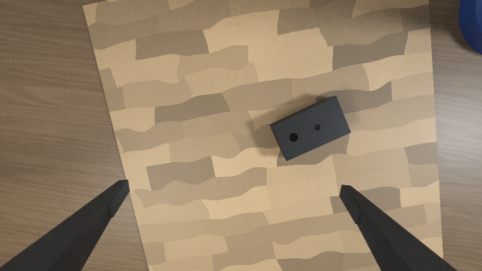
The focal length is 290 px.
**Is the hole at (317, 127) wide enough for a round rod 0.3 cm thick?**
yep

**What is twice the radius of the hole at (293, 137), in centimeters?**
approx. 0.8 cm

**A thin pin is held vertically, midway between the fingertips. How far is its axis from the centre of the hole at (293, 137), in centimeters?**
approx. 5.1 cm

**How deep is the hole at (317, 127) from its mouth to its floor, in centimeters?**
approx. 0.4 cm

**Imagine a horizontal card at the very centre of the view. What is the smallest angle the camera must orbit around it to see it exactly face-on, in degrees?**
approx. 5°

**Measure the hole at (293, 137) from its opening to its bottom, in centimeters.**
approx. 1.3 cm

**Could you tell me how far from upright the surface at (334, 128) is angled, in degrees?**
approx. 90°

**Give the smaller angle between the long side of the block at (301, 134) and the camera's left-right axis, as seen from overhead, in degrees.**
approx. 25°

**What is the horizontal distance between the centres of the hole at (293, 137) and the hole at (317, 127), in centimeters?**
approx. 2.3 cm

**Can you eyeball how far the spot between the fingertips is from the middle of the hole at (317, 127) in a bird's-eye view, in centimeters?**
approx. 7.4 cm

